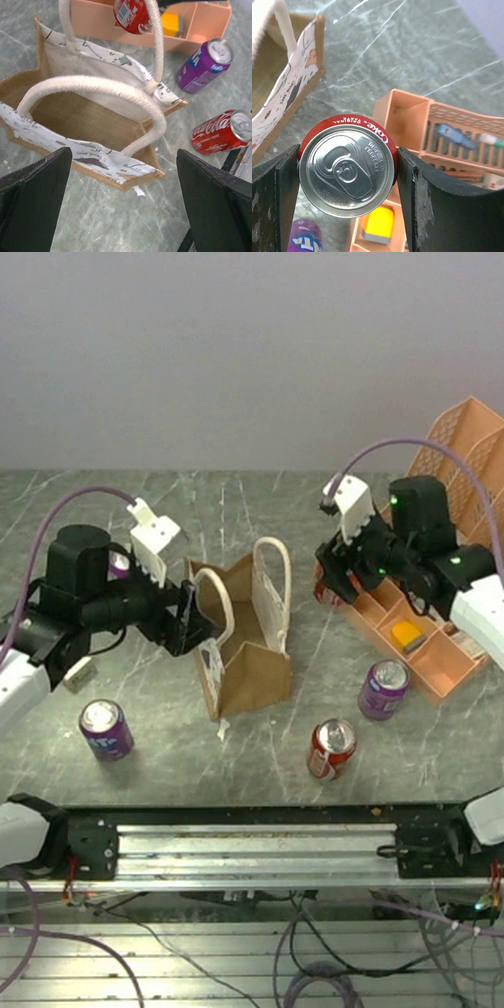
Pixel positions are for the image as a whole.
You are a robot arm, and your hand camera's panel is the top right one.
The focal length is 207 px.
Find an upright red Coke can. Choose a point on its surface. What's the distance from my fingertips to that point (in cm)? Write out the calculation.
Where the fingertips would meet: at (354, 147), depth: about 14.9 cm
Upright red Coke can: at (347, 164), depth: about 11.5 cm
Ahead = object depth - fingertip depth = 11.5 - 14.9 = -3.4 cm
Right of the fingertips: about -0.3 cm
Down from the fingertips: about 0.5 cm
Total distance = sqrt(ahead^2 + right^2 + down^2) = sqrt((-3.4)^2 + (-0.3)^2 + 0.5^2) = 3.4 cm
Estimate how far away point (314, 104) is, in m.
0.367
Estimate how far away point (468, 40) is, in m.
0.443
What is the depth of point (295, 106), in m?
0.355
